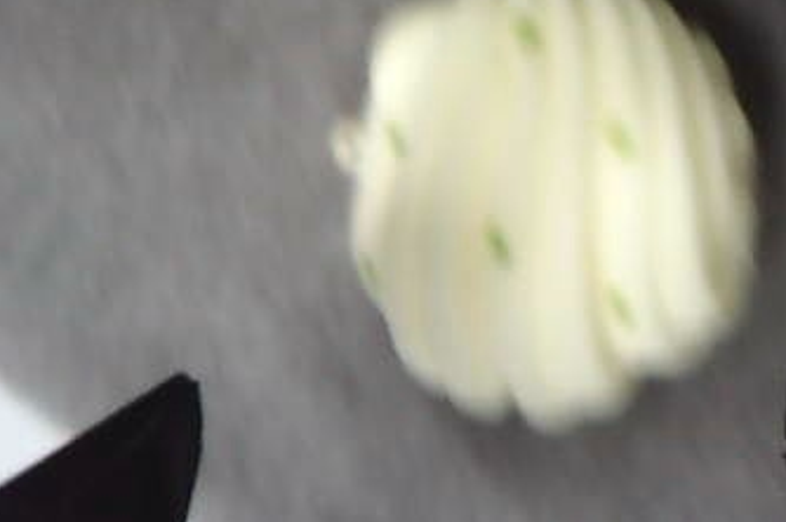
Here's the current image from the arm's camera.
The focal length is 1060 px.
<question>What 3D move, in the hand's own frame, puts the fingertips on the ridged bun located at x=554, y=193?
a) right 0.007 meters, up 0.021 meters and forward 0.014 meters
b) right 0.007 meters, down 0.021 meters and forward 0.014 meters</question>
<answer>a) right 0.007 meters, up 0.021 meters and forward 0.014 meters</answer>
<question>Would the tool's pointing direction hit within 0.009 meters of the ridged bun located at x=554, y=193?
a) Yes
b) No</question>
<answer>b) No</answer>
